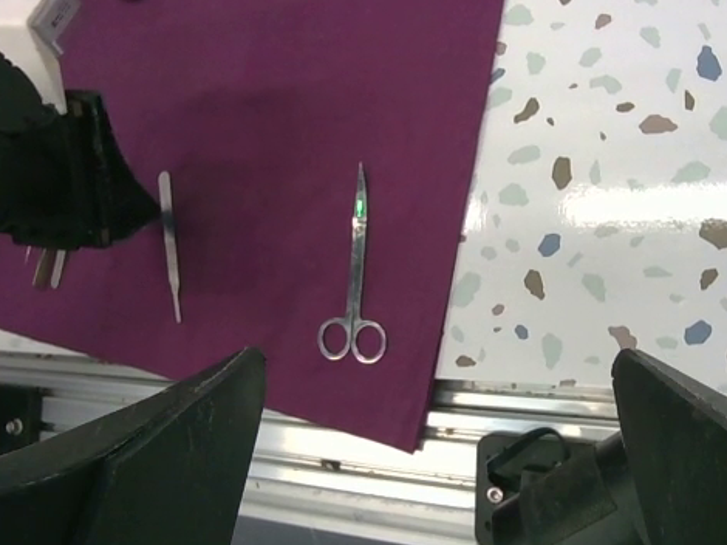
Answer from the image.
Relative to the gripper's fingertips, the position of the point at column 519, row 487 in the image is lower.
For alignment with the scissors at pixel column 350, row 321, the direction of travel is left.
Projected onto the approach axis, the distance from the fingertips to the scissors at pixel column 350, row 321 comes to 0.171 m.
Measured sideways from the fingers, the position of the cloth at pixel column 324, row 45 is 0.088 m left.
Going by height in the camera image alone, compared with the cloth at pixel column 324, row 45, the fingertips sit lower.
